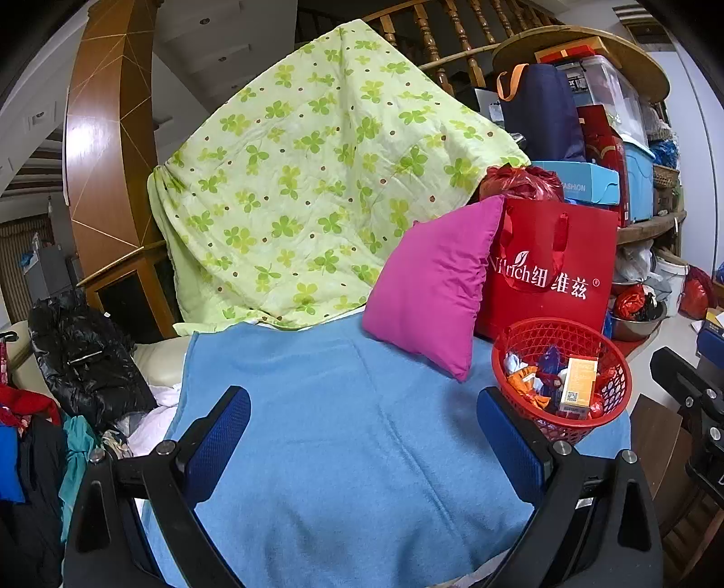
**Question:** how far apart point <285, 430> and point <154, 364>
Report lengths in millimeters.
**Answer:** Approx. 615 mm

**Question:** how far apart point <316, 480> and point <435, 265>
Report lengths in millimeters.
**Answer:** Approx. 474 mm

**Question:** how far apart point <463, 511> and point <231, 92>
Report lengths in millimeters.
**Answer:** Approx. 4460 mm

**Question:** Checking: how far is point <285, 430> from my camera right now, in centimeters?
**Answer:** Approx. 49.4 cm

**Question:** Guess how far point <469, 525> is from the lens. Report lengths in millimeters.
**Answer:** Approx. 256 mm

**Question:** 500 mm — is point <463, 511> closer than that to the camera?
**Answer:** Yep

